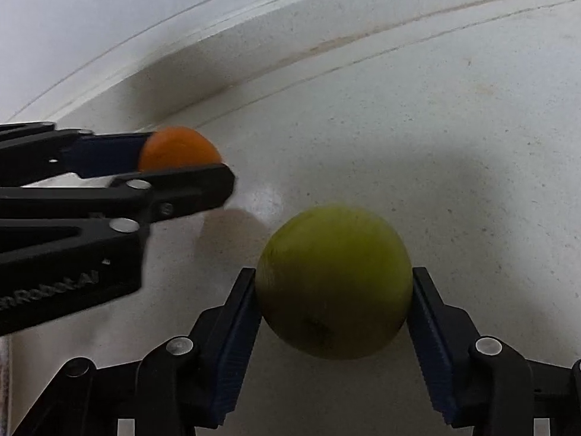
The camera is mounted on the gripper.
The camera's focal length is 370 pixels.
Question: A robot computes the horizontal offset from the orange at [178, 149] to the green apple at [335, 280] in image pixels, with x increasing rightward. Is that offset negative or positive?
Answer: positive

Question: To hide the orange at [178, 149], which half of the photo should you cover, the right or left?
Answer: left

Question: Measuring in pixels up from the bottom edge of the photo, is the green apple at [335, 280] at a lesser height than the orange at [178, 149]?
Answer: yes

